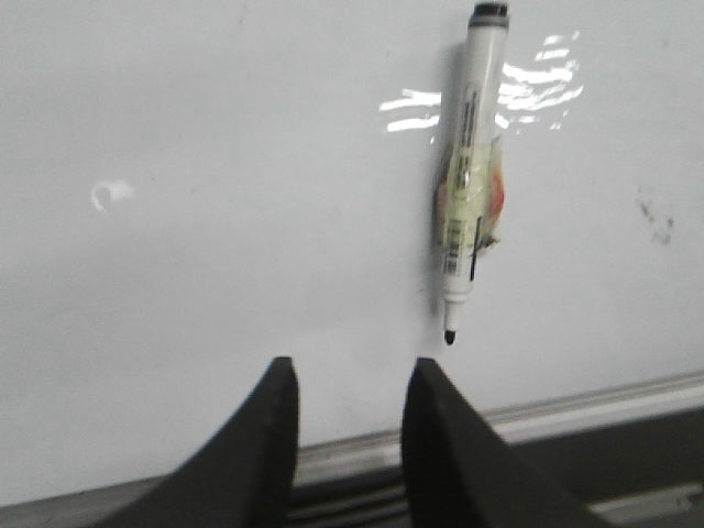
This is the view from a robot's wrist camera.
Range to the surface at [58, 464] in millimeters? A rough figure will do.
265
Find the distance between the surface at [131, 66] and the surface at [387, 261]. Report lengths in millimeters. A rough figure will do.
137
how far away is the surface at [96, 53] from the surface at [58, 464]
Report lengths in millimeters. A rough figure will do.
193
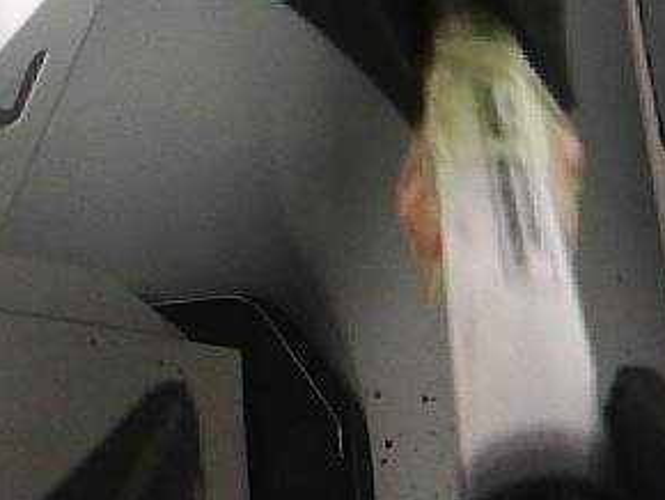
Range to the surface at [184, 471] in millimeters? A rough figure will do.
105
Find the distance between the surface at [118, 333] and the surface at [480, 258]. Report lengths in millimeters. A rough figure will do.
668
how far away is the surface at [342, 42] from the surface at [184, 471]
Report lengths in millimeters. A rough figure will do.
75
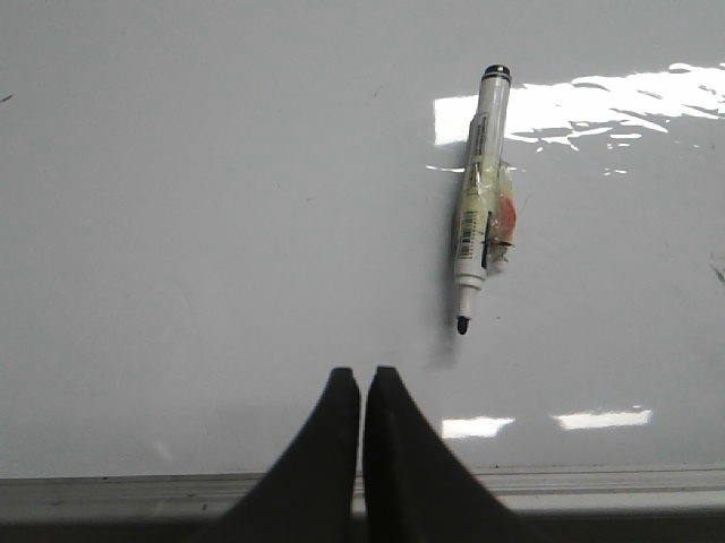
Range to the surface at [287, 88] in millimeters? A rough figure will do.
314
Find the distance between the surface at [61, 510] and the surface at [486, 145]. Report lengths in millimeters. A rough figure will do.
253
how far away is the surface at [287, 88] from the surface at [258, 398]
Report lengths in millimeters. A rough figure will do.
168
